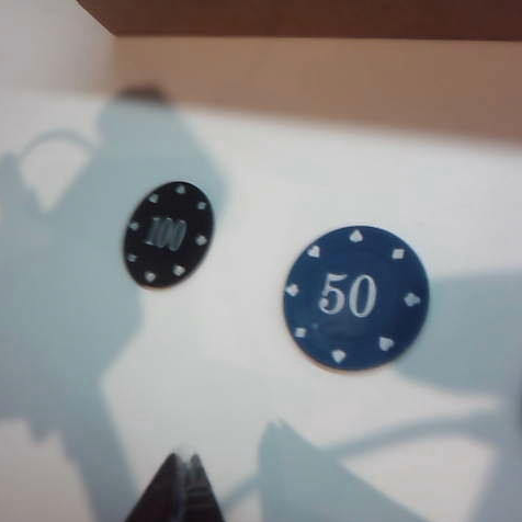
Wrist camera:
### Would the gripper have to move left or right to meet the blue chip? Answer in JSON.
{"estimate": "right"}

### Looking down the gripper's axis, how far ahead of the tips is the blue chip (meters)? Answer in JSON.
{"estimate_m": 0.048}

